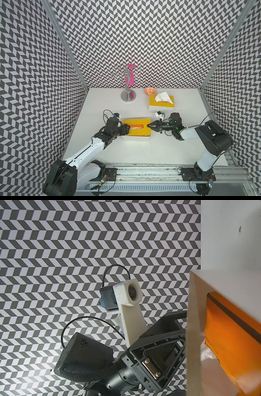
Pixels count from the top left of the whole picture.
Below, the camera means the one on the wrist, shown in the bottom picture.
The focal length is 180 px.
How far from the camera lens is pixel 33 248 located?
0.65 m

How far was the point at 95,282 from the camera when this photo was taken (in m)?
0.64

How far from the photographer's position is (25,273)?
0.66 meters

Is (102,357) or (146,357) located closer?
(146,357)

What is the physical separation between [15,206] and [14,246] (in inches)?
3.85

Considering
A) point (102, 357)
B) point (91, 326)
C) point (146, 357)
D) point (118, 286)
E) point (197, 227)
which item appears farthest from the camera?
point (91, 326)

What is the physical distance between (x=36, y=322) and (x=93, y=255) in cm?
28.3

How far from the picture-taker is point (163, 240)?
23.44 inches

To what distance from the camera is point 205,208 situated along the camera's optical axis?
45.5 cm

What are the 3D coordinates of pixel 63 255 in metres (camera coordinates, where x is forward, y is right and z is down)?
(0.639, -0.183, -0.110)

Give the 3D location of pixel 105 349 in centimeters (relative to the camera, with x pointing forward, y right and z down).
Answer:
(32.1, -3.8, 8.3)

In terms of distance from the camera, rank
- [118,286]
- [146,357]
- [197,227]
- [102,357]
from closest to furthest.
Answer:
[146,357], [118,286], [102,357], [197,227]

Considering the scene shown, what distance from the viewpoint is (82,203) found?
23.88 inches

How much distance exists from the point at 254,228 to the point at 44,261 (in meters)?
0.59

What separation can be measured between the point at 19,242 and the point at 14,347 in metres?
0.32

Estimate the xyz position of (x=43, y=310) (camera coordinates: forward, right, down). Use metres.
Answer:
(0.681, -0.262, 0.047)

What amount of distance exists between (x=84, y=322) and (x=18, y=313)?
19.4 cm

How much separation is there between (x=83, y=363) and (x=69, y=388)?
51.7cm

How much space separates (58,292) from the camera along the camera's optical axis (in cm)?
66.3

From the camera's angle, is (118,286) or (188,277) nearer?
(118,286)

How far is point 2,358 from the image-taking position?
28.80 inches

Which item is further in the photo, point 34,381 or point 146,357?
point 34,381

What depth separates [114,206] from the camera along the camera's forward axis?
597 millimetres
